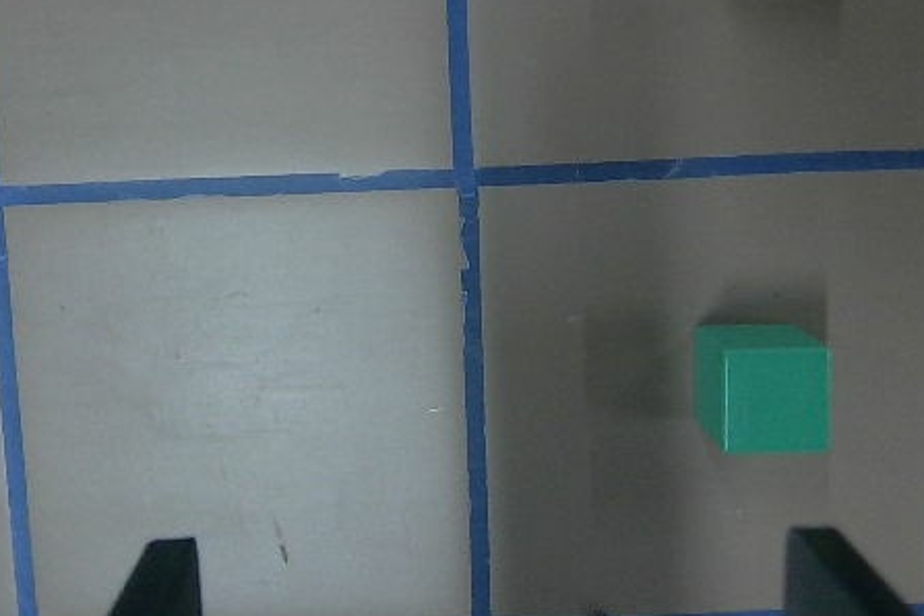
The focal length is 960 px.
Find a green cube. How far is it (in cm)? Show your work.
Location: (761, 373)
Opposite edges: (695, 388), (829, 388)
Size in the image = 829 - 695 = 134 px
True size ≈ 6.3 cm
Distance = focal length · true size / size in the image = 960 · 6.3 / 134 = 45.1 cm
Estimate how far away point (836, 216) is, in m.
0.48
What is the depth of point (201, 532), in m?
0.50
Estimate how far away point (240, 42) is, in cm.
47.4
